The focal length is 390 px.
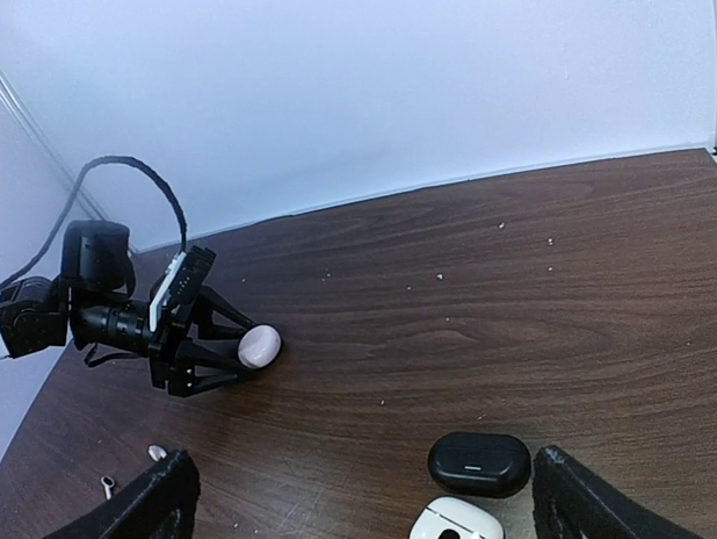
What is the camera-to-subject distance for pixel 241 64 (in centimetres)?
46.5

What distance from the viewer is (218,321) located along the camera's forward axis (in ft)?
1.545

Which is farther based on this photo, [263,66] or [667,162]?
[263,66]

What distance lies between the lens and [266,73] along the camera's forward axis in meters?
0.467

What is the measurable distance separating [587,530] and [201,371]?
415 millimetres

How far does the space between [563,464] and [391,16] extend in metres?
0.443

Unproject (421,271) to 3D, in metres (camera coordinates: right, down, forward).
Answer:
(0.063, 0.002, 0.391)

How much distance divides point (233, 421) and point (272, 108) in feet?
1.307

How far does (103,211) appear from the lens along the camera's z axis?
0.811 metres

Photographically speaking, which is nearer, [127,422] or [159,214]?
[127,422]

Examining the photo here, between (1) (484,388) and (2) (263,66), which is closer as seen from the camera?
(1) (484,388)

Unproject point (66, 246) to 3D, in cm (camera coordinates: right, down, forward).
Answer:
(-28.5, -2.2, 31.2)

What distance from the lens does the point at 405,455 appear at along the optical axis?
26.0 centimetres

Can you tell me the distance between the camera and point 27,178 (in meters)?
0.654

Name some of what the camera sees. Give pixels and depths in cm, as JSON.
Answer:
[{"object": "closed black case", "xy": [479, 462], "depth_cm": 21.2}, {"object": "white case", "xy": [456, 529], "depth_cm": 18.8}]

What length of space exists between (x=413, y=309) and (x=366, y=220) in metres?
0.179

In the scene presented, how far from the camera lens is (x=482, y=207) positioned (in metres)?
0.420

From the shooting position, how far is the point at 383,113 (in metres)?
0.466
